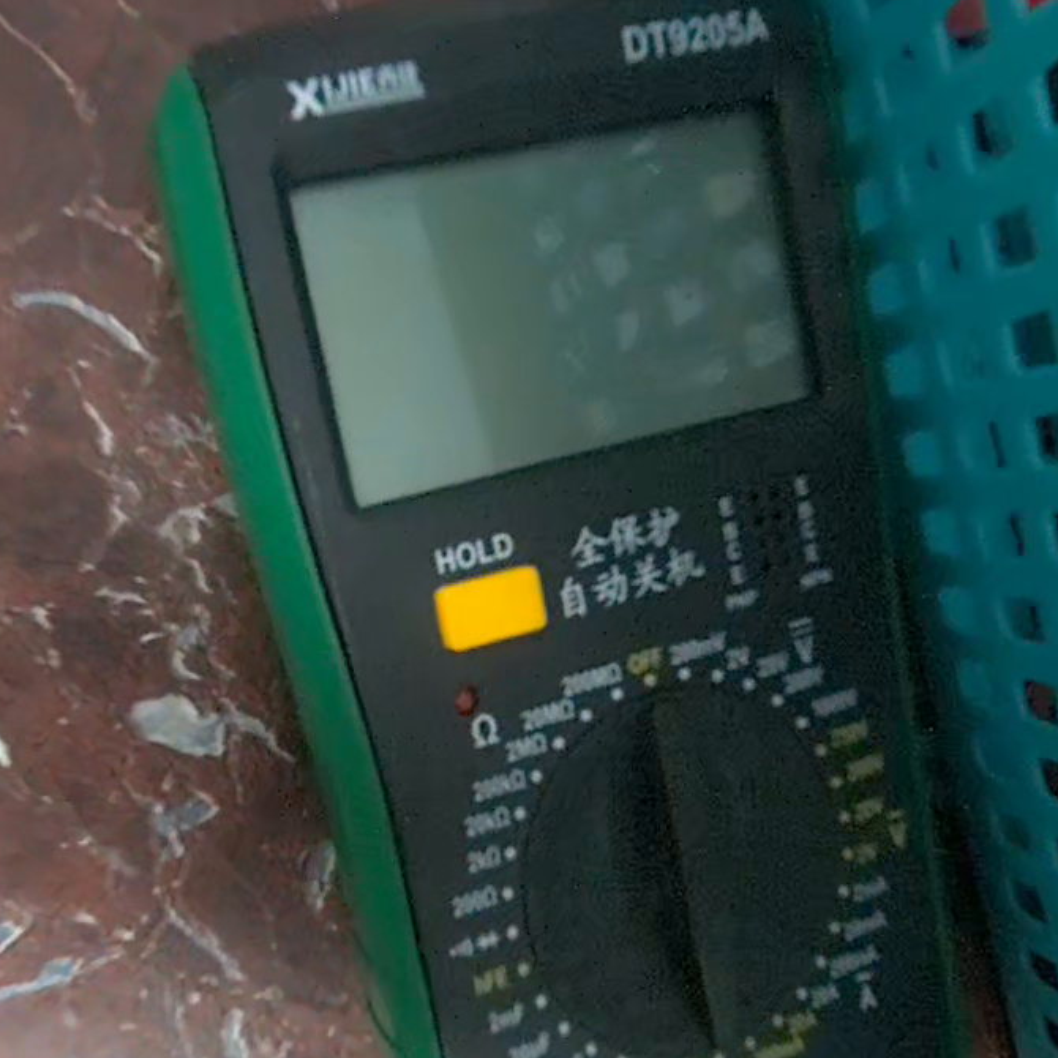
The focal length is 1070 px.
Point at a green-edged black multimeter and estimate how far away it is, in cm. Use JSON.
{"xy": [515, 264], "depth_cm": 12.8}
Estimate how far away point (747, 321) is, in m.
0.14
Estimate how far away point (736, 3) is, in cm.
12.9
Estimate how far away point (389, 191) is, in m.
0.12
